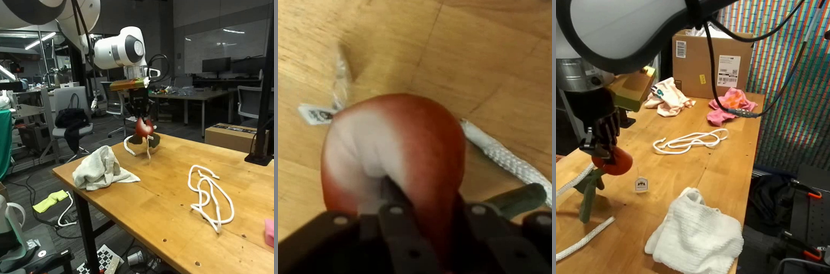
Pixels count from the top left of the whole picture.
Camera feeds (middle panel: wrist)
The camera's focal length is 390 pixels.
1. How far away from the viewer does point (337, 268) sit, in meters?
Roughly 0.116 m.
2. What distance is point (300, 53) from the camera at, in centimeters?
That's 28.7 cm.
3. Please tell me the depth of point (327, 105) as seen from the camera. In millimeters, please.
Its depth is about 300 mm.
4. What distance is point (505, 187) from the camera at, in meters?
The camera is 0.336 m from point (505, 187).
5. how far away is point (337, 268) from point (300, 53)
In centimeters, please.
Somewhere around 20.9 cm.
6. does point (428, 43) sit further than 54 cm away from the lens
nope
